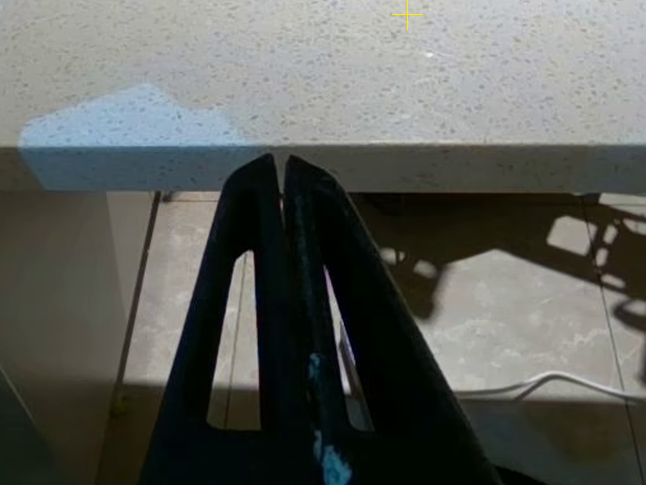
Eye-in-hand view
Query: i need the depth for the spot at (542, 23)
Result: Roughly 0.532 m
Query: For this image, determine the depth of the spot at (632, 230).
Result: Roughly 1.466 m
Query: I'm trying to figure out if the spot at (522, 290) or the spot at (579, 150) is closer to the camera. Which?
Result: The spot at (579, 150)
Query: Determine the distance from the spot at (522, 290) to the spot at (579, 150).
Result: Roughly 0.958 m
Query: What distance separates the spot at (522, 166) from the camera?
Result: Roughly 0.473 m
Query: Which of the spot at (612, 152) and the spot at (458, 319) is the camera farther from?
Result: The spot at (458, 319)
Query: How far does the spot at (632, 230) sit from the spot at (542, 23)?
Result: Roughly 1.014 m
